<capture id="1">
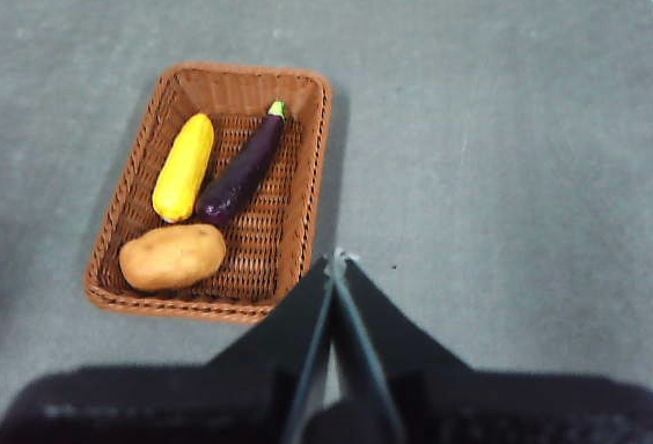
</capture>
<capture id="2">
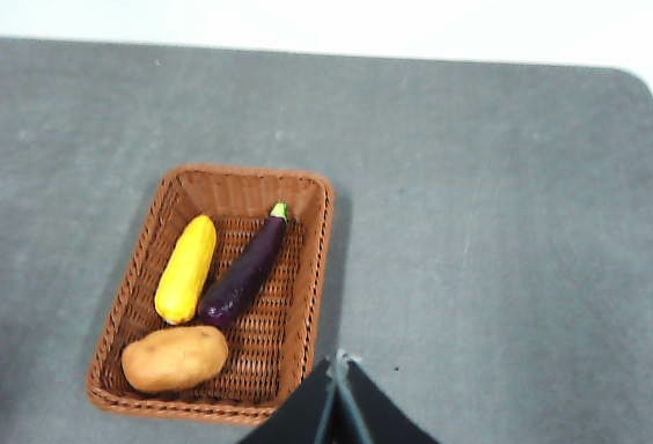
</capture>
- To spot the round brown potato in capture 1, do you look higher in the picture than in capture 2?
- yes
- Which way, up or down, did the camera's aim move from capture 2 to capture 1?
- down
